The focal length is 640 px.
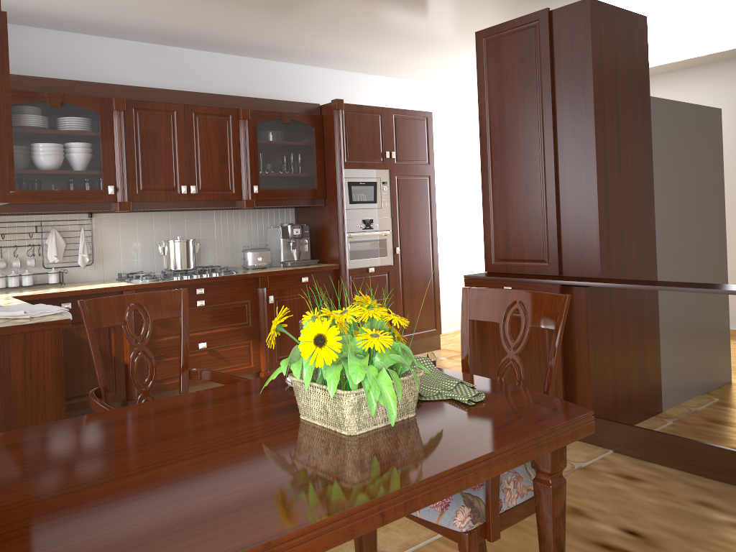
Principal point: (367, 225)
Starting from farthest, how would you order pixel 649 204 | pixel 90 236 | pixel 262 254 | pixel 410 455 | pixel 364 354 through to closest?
pixel 262 254 → pixel 90 236 → pixel 649 204 → pixel 364 354 → pixel 410 455

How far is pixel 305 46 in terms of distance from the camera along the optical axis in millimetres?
4720

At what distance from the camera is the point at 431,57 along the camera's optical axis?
17.1 feet

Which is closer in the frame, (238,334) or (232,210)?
(238,334)

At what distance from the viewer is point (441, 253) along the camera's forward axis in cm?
625

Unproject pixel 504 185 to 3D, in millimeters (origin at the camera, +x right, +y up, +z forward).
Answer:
(769, 225, 3569)

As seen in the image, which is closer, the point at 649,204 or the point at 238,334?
the point at 649,204

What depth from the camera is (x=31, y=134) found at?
3.58 metres

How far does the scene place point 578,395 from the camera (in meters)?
3.13

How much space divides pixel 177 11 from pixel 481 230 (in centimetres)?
387

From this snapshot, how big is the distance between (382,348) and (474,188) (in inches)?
219

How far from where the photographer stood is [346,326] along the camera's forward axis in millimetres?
1188

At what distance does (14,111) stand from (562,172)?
3005 millimetres

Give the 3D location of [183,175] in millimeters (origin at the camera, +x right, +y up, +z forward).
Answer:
(-1198, 321, 4130)

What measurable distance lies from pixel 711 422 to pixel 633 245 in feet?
3.34

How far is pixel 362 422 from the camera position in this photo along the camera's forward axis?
3.73ft

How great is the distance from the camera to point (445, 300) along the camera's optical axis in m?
6.28

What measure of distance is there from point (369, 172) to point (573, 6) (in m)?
2.15

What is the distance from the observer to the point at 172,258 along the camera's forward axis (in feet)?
13.7

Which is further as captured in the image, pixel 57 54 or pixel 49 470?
pixel 57 54

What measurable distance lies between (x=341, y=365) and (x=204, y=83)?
3.99 m

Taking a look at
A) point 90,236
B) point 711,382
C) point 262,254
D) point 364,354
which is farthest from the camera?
point 262,254

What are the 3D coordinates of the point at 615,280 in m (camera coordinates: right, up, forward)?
(1.17, -0.26, 3.01)
